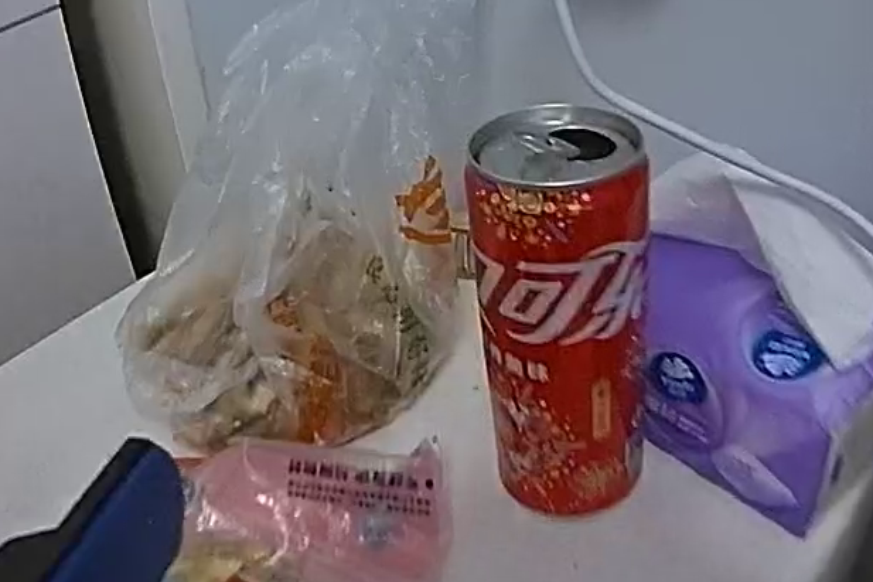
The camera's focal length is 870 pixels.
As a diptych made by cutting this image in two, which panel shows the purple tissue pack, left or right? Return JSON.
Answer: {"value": "right"}
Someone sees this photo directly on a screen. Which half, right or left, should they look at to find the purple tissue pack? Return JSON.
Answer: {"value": "right"}
